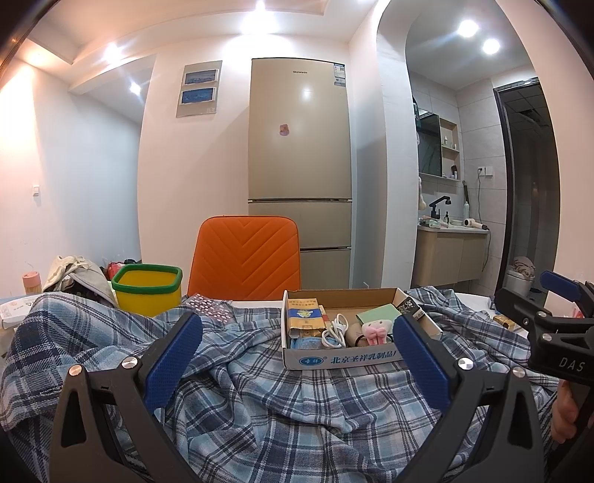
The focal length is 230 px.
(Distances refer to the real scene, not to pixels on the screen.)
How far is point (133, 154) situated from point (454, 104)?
423.8 centimetres

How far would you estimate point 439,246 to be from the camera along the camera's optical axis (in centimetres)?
130.4

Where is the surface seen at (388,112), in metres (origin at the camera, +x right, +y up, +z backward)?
(0.557, 0.816, -1.122)

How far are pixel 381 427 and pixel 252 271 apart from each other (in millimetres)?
582

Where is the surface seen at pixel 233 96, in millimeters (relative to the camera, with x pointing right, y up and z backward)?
(-455, 1111, -1361)

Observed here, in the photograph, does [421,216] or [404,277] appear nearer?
[404,277]

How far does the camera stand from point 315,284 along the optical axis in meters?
1.17

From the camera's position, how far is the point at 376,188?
1.34 metres

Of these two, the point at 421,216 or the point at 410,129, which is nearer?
the point at 410,129

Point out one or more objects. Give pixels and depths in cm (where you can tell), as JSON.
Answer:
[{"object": "blue plaid cloth", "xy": [260, 401], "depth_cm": 20.3}, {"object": "small pink plush toy", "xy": [377, 330], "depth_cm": 29.0}, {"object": "yellow-and-blue packet", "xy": [304, 315], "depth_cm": 34.3}, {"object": "coiled white cable", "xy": [334, 330]}, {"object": "shallow cardboard box", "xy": [334, 358], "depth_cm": 27.2}, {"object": "orange chair", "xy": [244, 256], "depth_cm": 70.0}]

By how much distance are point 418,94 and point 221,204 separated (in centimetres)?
200.7

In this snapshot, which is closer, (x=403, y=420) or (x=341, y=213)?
(x=403, y=420)

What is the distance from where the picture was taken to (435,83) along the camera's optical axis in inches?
59.76

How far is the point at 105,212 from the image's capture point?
7.311ft

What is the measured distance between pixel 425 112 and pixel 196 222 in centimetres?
211.1

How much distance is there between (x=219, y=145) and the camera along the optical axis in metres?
1.43

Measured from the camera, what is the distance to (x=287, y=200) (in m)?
1.07

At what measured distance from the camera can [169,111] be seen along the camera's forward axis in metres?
1.31
